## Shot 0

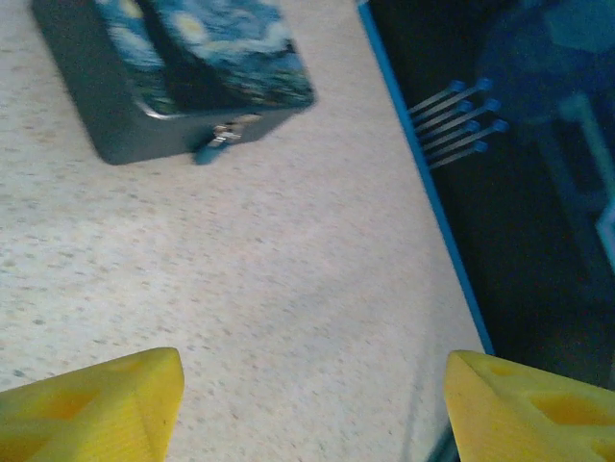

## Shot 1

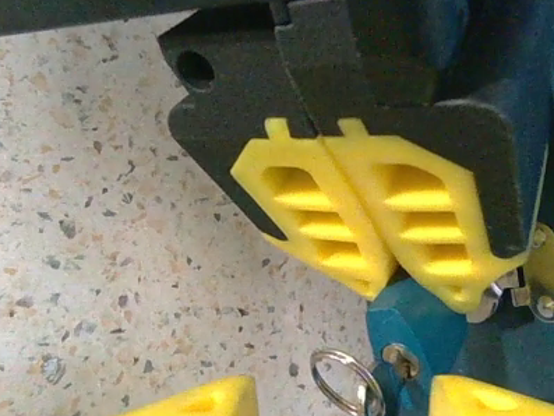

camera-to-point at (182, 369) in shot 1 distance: 13.6 centimetres
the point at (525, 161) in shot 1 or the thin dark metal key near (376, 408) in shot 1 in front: The point at (525, 161) in shot 1
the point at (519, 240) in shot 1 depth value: 8.1 centimetres
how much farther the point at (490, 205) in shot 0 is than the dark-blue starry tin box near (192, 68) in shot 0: 39.7 centimetres
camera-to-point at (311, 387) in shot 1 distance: 15.7 centimetres
